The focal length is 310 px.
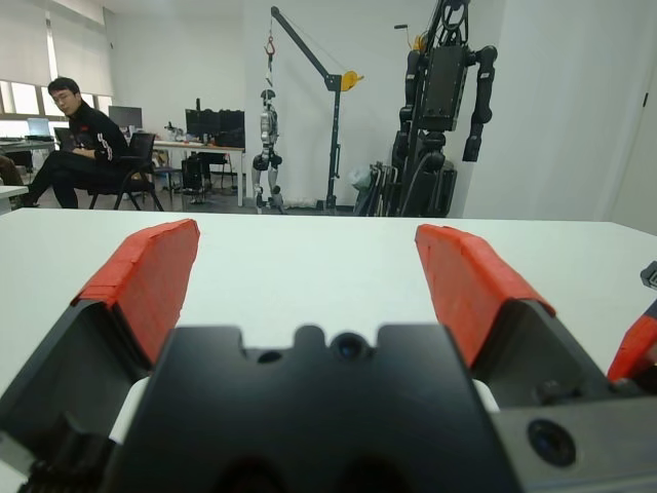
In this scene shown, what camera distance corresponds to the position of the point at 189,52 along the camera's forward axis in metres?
3.802

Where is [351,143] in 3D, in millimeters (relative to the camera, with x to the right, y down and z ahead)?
(485, -1306, 3514)

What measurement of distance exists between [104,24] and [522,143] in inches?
194.42

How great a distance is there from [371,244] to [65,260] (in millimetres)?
460

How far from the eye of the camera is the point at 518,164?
2.821 metres

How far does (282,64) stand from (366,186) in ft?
5.126

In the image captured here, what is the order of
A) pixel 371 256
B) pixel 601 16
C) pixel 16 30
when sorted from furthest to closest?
pixel 16 30 > pixel 601 16 > pixel 371 256

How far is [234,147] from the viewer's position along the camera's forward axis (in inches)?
131.43

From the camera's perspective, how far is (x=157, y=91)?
156.36 inches

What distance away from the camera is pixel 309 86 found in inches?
128.34

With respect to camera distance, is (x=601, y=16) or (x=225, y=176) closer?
(x=601, y=16)

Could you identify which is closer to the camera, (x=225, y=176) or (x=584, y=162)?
(x=584, y=162)

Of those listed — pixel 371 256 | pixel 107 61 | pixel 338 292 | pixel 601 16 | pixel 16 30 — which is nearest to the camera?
pixel 338 292

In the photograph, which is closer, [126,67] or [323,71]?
[323,71]

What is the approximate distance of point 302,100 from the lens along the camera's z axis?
3.315m

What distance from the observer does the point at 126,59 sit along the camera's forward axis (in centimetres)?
386.9

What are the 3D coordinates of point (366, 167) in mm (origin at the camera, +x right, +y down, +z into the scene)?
(678, -1055, 3612)

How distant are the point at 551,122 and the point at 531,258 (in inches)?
119.20

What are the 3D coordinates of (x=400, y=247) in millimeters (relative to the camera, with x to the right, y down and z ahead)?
(160, -19, 539)

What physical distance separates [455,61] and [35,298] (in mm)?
2715

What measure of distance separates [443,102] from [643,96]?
195.0cm

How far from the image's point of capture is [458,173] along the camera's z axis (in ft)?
9.914

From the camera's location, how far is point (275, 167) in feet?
10.037
